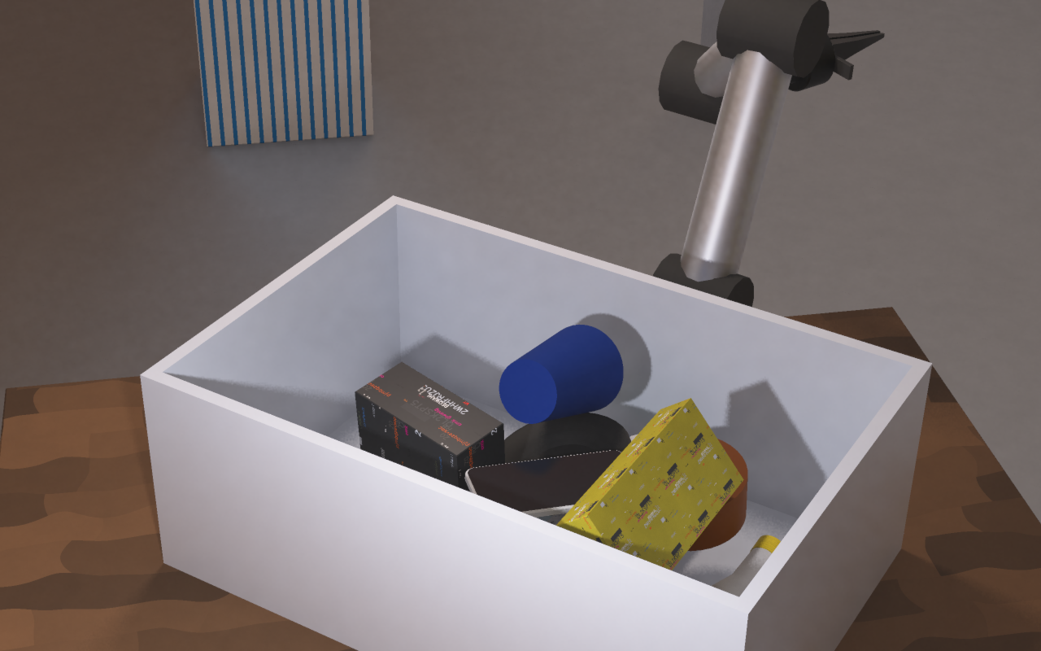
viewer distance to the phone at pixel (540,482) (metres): 1.55
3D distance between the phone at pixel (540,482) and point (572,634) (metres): 0.16
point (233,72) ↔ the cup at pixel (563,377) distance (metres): 2.36
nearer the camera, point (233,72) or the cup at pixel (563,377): cup at pixel (563,377)
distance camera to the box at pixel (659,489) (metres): 1.49
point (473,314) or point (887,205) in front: point (473,314)
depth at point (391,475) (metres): 1.47
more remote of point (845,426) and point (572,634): point (845,426)
